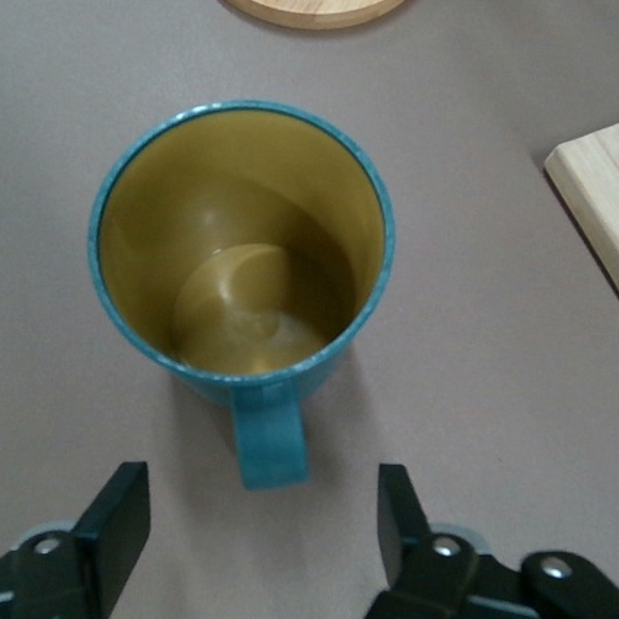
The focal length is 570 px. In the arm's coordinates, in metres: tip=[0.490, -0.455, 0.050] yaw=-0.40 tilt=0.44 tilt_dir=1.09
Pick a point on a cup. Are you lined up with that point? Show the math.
Cup: at (242, 223)
Spot straight below the gripper: (266, 507)
Offset right in the picture: about -0.009 m
Offset up in the picture: about 0.109 m
Picture right, in the arm's axes = (cos(yaw), sin(yaw)) = (cos(-0.40), sin(-0.40)) = (0.921, -0.389)
Picture up, in the arm's axes = (-sin(yaw), cos(yaw)) = (0.389, 0.921)
Move = offset right * picture right + offset up * picture up = -0.009 * (0.921, -0.389) + 0.109 * (0.389, 0.921) = (0.034, 0.104) m
Goal = tip + move = (0.490, -0.455) + (0.034, 0.104) = (0.524, -0.351) m
Distance to move = sqrt(0.034^2 + 0.104^2) = 0.109 m
Lined up (within 0.02 m)? 0.109 >= 0.02, so no
